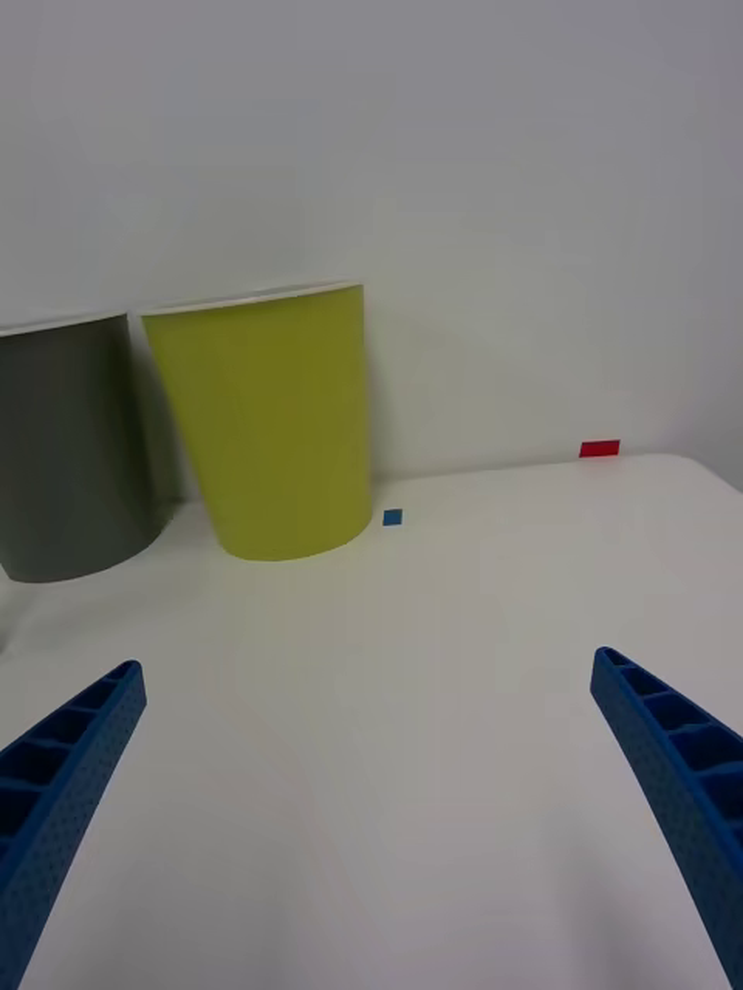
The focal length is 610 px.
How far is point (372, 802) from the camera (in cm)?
30.1
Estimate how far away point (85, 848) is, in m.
0.296
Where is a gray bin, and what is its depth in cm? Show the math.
Pixel: (73, 461)
Edges: (45, 327), (84, 573)
Apparent size = √((84 - 45)² + (573 - 327)²) = 249 px
Actual size ≈ 22.6 cm
Depth = focal length × actual size / apparent size = 610 × 22.6 / 249 = 55.4 cm
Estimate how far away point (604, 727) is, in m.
0.325
